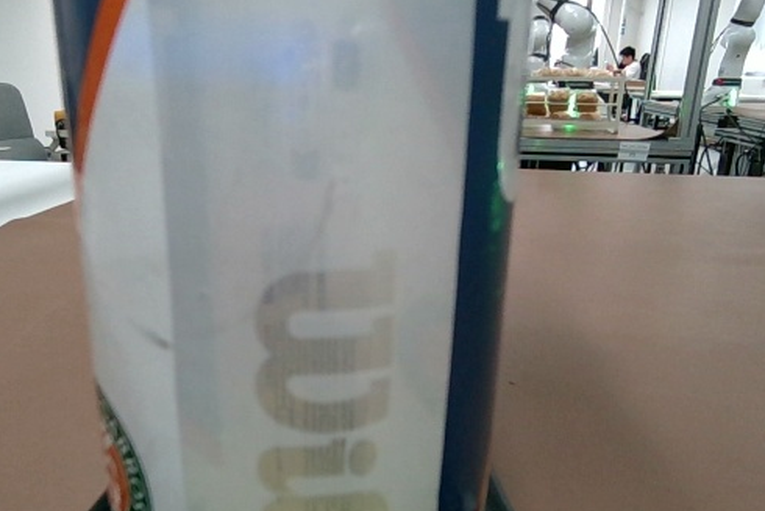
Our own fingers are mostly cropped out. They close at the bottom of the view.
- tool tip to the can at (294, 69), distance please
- 13cm
